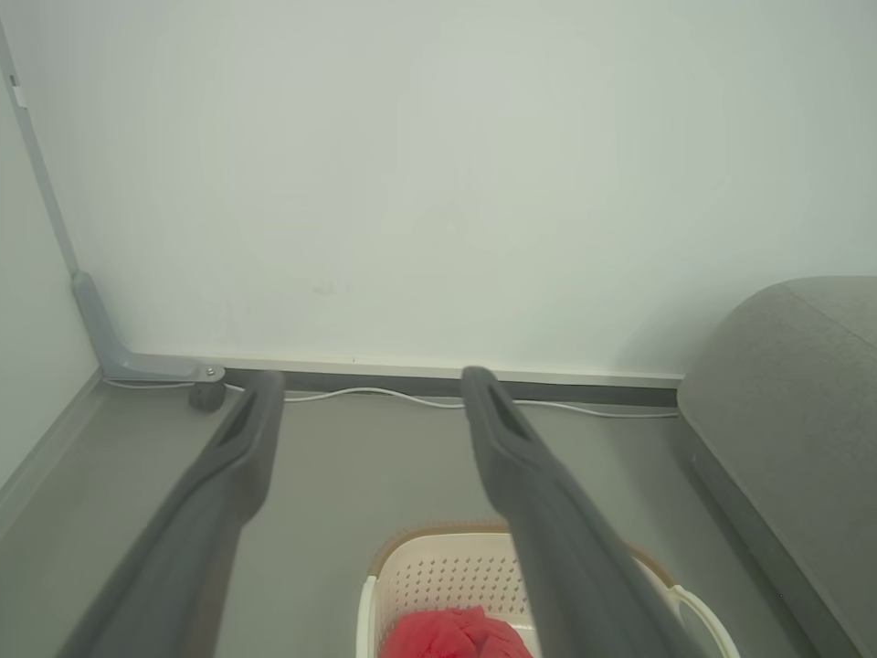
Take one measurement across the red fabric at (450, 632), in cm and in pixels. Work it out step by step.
Physical size ~ 13.5 cm
Opposite edges: (392, 632), (515, 632)
Apparent size = 515 - 392 = 123 px
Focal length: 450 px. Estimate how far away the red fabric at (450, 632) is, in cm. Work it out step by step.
Depth = focal length * physical size / apparent size = 450 * 13.5 / 123 = 49.4 cm
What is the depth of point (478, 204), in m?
0.664
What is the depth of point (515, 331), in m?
0.796
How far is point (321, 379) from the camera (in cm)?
85.6
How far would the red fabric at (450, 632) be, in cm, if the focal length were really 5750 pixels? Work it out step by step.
Depth = focal length * physical size / apparent size = 5750 * 13.5 / 123 = 631.1 cm
